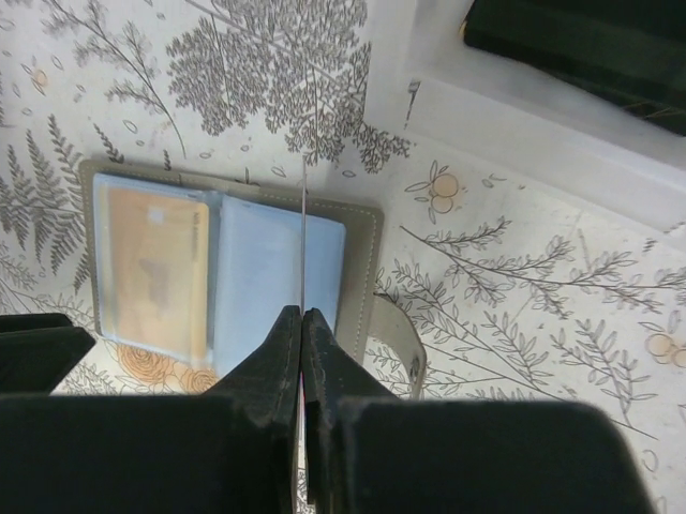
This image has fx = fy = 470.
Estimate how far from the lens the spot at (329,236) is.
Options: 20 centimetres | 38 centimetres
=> 20 centimetres
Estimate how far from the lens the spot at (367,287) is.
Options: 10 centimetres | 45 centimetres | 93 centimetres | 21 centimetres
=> 21 centimetres
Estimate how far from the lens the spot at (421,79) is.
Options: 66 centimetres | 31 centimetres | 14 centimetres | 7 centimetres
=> 14 centimetres
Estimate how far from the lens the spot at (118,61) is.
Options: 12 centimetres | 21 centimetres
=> 21 centimetres
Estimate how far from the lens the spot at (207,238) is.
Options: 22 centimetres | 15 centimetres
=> 22 centimetres
